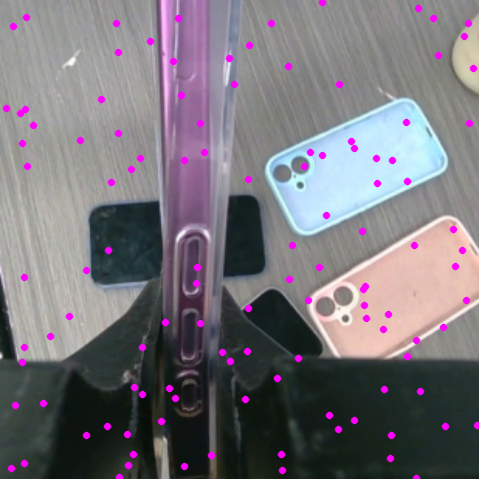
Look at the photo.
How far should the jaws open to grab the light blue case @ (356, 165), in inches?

3.1in

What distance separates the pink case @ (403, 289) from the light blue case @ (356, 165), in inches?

4.5in

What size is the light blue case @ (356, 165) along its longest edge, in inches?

6.2in

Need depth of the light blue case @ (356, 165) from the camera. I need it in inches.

14.9in

